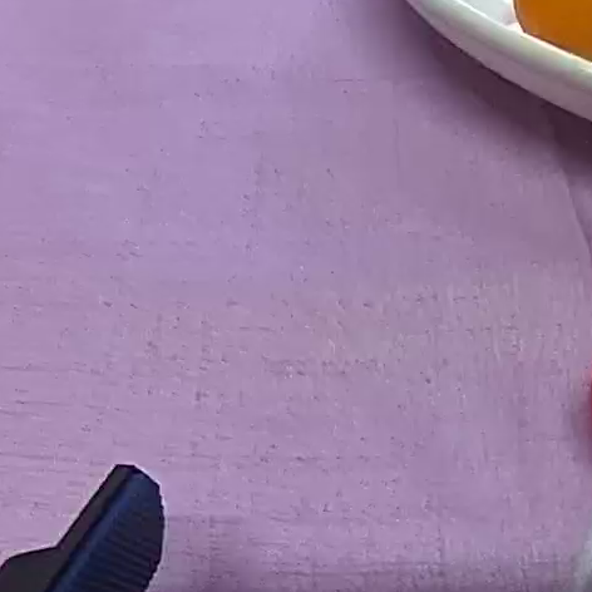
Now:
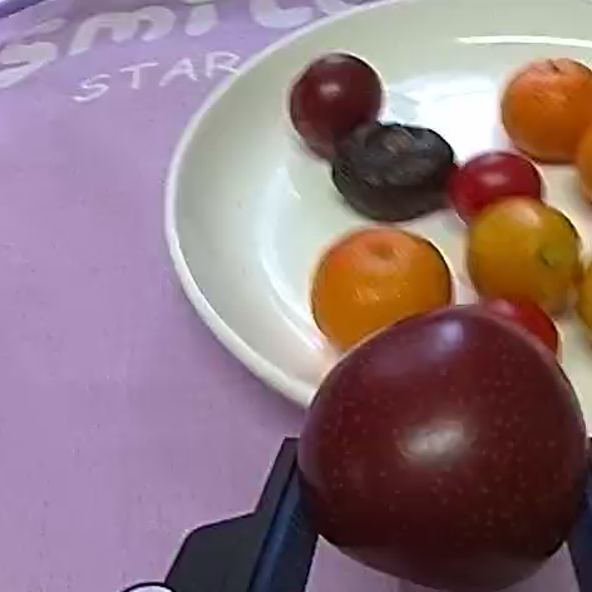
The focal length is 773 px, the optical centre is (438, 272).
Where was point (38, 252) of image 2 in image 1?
out of view
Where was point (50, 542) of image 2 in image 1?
[157, 211]
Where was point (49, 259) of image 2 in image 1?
out of view
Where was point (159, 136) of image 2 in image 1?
out of view
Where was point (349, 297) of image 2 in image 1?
out of view
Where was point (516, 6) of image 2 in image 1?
out of view
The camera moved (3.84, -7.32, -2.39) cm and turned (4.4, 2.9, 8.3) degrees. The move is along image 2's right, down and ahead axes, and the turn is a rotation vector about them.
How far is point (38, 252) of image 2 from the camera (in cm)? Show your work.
Same point in image 1: out of view, so can't triangulate
Depth by eye ≈ 28.6 cm
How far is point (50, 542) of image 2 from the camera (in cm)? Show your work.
Same point in image 1: (157, 211)
Lens distortion: too large to triangulate
Depth by eye ≈ 20.5 cm
